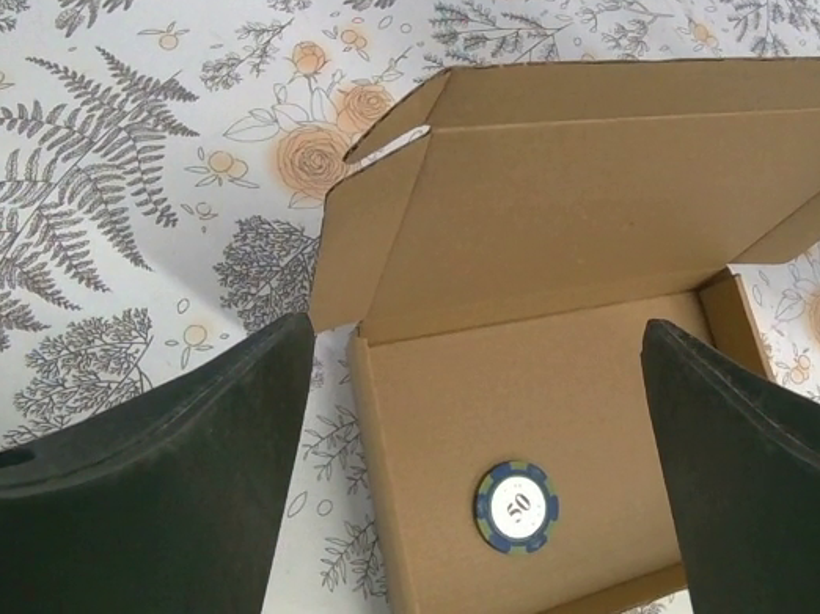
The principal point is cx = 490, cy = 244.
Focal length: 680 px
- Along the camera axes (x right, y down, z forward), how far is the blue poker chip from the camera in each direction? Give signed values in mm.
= (12, 116, 301)
